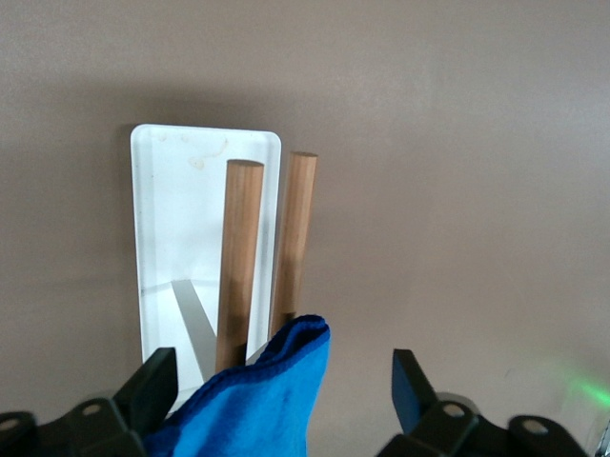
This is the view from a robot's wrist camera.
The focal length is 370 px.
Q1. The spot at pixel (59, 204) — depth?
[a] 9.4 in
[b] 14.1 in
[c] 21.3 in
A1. a

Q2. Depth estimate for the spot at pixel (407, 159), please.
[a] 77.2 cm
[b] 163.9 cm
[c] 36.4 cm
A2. c

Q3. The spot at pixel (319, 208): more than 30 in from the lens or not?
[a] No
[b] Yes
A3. a

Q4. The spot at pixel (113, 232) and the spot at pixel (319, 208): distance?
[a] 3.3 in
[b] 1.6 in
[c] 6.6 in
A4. c

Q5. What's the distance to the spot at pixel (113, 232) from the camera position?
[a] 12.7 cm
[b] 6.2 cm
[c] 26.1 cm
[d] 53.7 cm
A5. c

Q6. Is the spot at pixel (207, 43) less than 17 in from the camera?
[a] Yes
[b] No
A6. a

